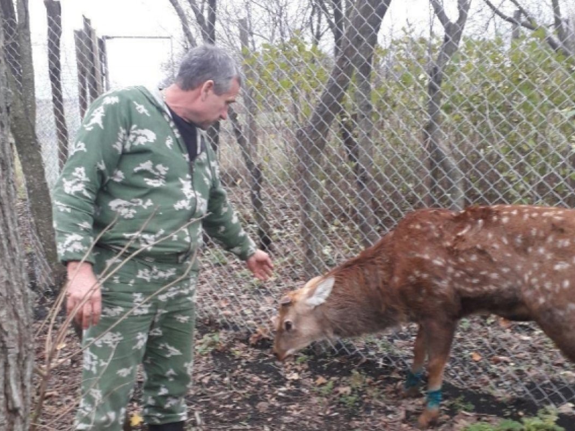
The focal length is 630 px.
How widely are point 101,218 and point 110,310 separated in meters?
0.51

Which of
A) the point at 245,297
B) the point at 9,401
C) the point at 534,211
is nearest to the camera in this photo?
the point at 9,401

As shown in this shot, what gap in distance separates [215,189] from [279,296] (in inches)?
94.9

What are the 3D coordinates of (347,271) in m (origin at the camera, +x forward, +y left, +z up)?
(4.76, -0.46, -0.43)

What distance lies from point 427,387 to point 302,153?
2.14m

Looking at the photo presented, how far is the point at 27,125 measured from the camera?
6116 millimetres

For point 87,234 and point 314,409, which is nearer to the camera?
point 87,234

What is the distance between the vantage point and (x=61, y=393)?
5131 mm

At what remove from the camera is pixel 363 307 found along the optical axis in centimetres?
466

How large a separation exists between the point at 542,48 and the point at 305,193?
2211 millimetres

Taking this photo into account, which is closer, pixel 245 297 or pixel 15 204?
pixel 15 204

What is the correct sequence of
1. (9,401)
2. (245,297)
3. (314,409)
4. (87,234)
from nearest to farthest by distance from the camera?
(9,401)
(87,234)
(314,409)
(245,297)

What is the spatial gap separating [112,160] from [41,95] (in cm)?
556

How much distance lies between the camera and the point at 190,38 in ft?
21.5

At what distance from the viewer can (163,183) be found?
3435 millimetres

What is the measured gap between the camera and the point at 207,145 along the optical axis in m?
3.81

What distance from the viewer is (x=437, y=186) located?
4991 mm

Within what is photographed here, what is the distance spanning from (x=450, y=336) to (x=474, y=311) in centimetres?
24

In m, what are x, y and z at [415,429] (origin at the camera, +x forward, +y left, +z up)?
(4.40, -0.90, -1.51)

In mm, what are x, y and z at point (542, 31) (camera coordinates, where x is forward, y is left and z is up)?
(3957, -1614, 1165)

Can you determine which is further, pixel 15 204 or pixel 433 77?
pixel 433 77

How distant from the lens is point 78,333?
487cm

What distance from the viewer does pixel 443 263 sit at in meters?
4.16
